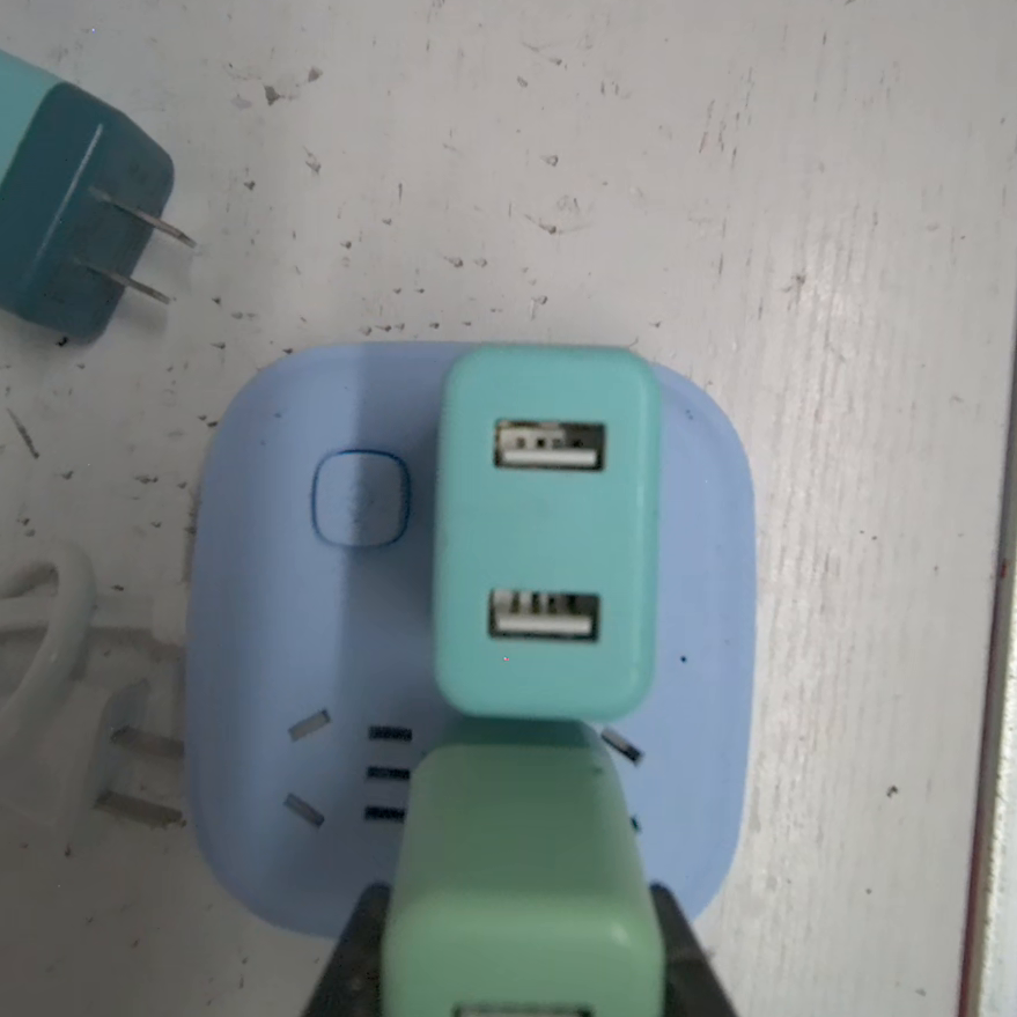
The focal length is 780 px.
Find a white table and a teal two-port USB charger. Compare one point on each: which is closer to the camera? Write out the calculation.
White table: pixel (608, 101), depth ≈ 16.5 cm
Teal two-port USB charger: pixel (544, 529), depth ≈ 9.2 cm
Compare the depths: 9.2 < 16.5
Answer: teal two-port USB charger
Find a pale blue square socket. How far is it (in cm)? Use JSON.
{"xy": [272, 627], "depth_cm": 13.3}
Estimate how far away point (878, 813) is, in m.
0.161
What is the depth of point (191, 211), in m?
0.168
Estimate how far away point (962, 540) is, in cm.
16.2
